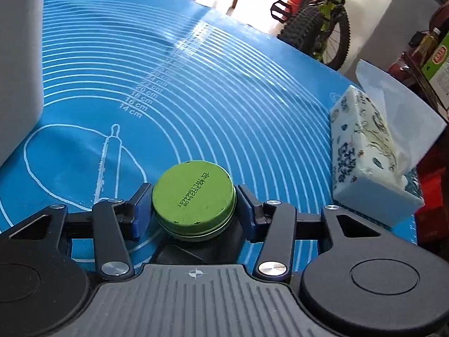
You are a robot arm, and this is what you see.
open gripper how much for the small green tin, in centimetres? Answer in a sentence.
A grasp on the small green tin requires a jaw opening of about 4.0 centimeters.
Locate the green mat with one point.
The camera can't see the green mat from here.
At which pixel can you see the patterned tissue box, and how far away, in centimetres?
365,150, 19.0 centimeters
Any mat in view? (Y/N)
Y.
